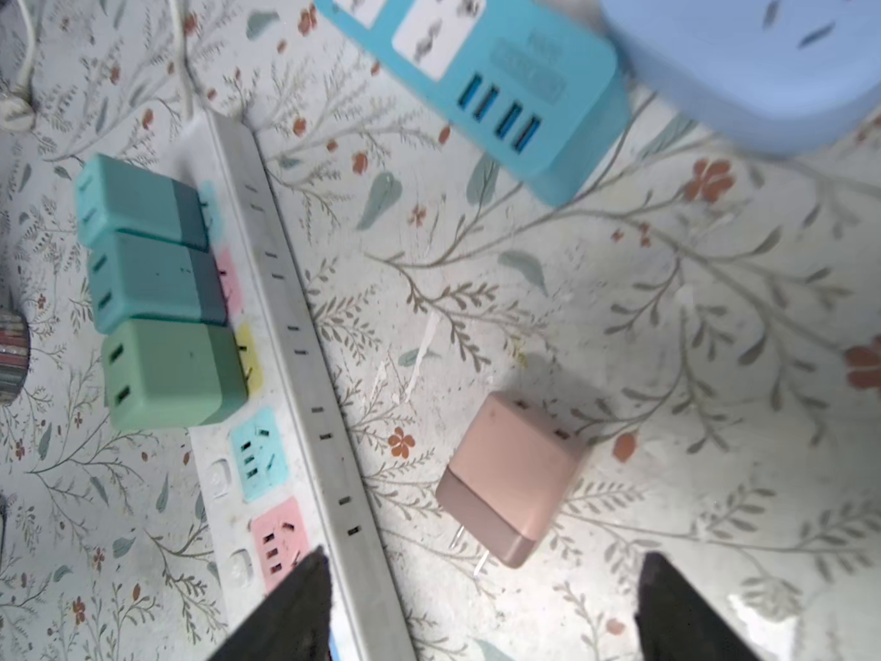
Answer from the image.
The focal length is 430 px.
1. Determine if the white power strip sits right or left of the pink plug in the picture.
left
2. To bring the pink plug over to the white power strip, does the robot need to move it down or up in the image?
up
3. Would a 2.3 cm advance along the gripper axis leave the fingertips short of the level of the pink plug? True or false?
true
